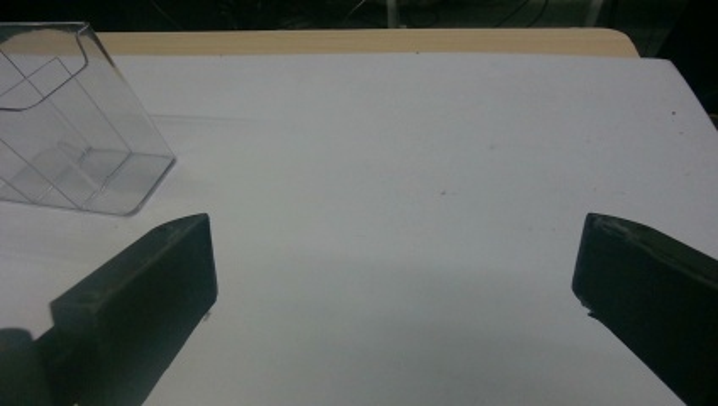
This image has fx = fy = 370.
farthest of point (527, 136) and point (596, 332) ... point (527, 136)
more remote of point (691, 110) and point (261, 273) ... point (691, 110)
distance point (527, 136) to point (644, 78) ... 11.1 cm
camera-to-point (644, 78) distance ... 26.9 cm
